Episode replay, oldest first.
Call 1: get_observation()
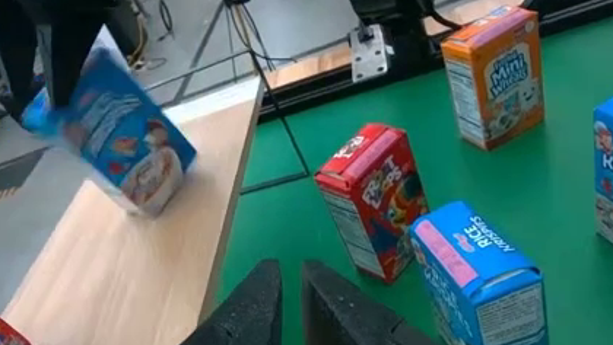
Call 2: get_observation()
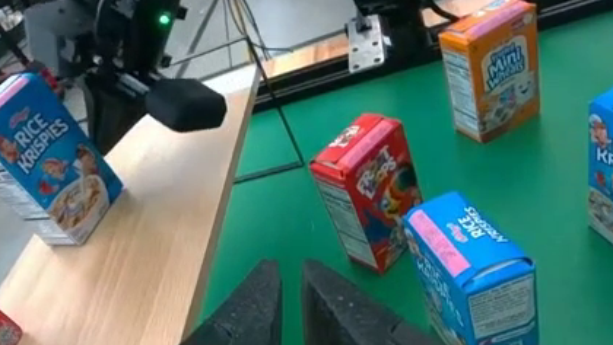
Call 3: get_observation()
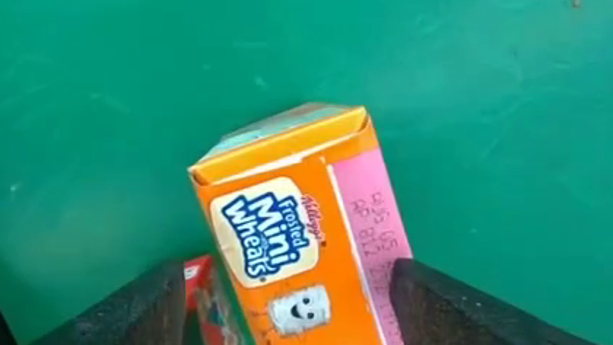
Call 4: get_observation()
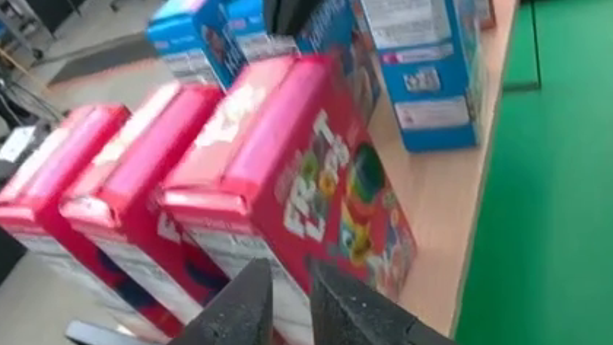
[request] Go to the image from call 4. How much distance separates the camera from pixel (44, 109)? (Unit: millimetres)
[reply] 3279
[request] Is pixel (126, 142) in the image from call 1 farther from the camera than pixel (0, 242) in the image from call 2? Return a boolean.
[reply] false
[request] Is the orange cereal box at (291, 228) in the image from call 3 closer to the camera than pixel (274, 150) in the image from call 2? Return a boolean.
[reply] true
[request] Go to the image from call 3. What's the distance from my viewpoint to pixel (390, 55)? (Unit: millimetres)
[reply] 220
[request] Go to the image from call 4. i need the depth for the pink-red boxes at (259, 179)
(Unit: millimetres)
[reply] 141
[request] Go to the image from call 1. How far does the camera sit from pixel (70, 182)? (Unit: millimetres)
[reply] 2811
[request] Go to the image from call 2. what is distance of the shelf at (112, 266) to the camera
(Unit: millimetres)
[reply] 331
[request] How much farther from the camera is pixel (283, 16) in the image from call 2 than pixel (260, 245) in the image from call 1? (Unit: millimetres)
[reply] 2993
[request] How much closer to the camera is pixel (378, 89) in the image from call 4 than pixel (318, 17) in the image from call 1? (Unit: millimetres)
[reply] 3067
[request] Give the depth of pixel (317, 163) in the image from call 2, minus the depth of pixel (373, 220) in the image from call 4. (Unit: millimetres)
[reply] 181
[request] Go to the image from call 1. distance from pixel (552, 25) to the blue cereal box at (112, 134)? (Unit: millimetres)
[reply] 566
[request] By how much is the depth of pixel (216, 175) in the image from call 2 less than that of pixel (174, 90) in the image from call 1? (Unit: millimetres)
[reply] 2993
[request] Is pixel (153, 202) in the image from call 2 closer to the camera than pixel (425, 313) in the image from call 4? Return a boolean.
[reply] false
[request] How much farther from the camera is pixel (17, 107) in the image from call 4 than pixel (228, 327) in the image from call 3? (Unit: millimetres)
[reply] 2946
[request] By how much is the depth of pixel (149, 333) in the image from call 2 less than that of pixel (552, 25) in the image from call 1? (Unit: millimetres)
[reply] 376
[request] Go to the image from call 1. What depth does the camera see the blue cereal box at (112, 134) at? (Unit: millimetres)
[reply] 342
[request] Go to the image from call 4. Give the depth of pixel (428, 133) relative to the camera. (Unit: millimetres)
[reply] 279
